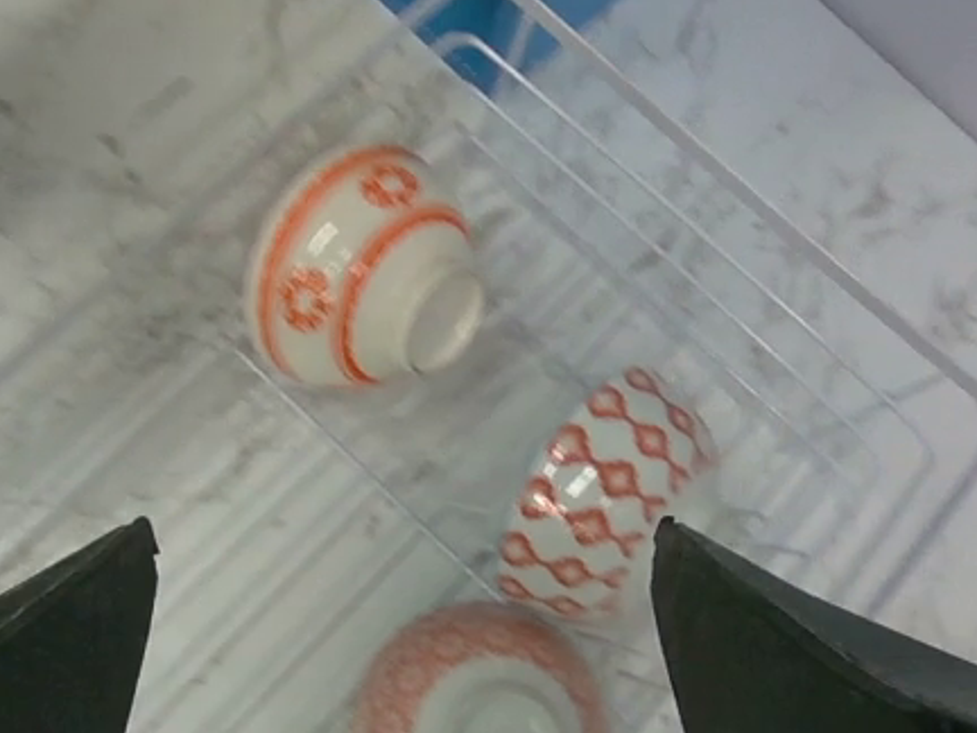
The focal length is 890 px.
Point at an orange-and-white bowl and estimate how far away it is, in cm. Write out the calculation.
Pixel: (362, 288)
Edge pixels: (332, 155), (381, 380)
Size in the image = √((381 - 332)² + (380 - 155)²) = 230 px
Real size ≈ 9.2 cm
Depth = focal length × real size / size in the image = 890 × 9.2 / 230 = 35.6 cm
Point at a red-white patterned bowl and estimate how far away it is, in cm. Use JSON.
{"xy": [478, 731], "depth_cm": 34.4}
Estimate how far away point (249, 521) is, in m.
0.432
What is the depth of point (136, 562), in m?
0.143
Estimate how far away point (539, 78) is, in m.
0.512
